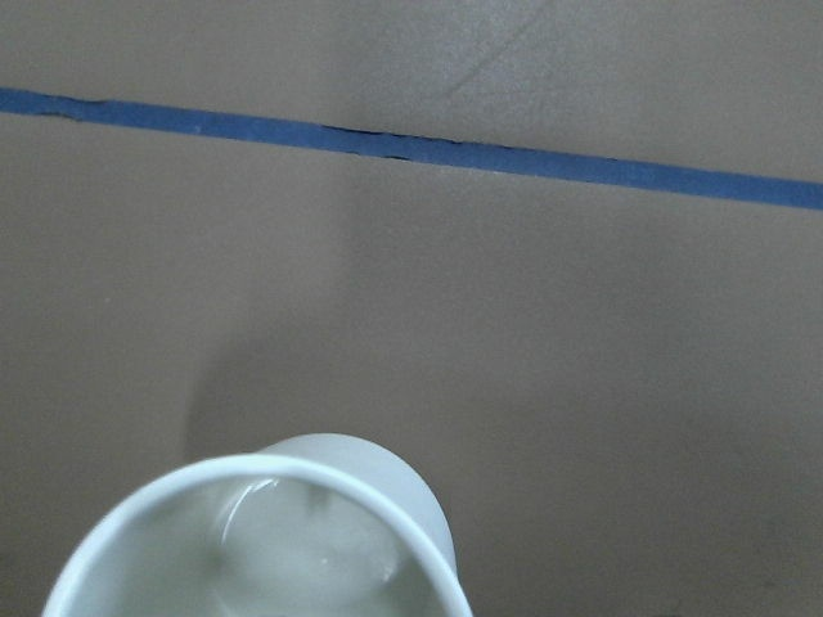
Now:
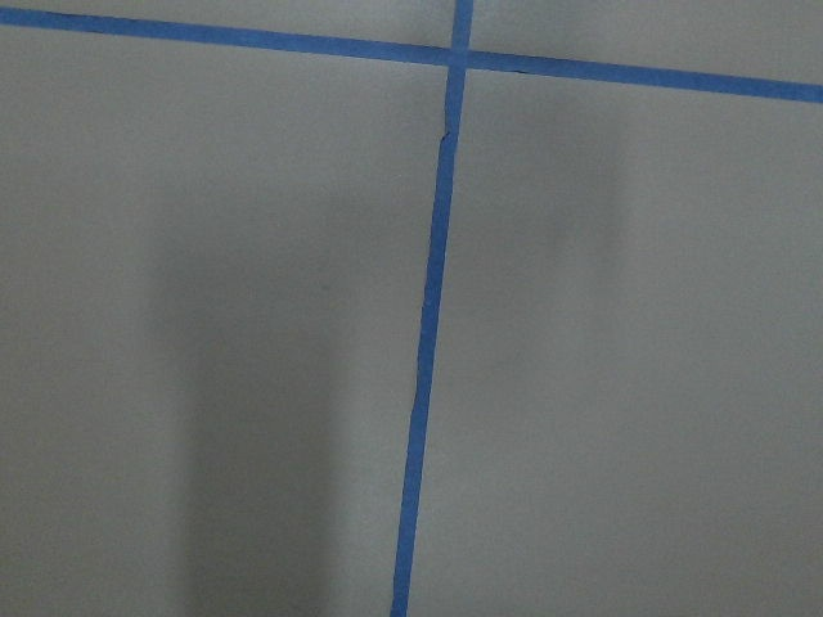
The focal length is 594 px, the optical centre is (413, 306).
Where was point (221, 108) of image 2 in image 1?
[593, 280]
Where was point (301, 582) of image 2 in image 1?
out of view
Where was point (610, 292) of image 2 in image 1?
out of view
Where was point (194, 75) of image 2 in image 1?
[550, 227]
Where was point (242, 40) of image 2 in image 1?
[628, 177]
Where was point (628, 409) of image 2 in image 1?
out of view
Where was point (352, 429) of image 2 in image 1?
out of view
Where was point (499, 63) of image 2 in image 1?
out of view
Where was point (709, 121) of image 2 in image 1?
out of view
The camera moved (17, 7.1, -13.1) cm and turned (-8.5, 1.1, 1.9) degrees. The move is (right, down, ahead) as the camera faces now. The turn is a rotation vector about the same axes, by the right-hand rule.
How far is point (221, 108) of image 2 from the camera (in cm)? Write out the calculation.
Match in image 1: (593, 280)
Lens distortion: small
Without the rotation = (593, 280) rotated by (8.5, -1.1, -1.9) degrees = (581, 185)
Disparity in x = 581 - 221 = 360 px
Pixels from centre = 581 - 413 = 168 px
Depth = (focal length * move right - pixels from centre * move ahead) / disparity = (594 * 17 - 168 * (-13.1)) / 360 = (10098 - (-2200.8)) / 360 = 12298.8 / 360 = 34.2 cm
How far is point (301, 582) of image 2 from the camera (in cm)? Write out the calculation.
Match in image 1: out of view, so can't triangulate
Depth ~ 35.7 cm
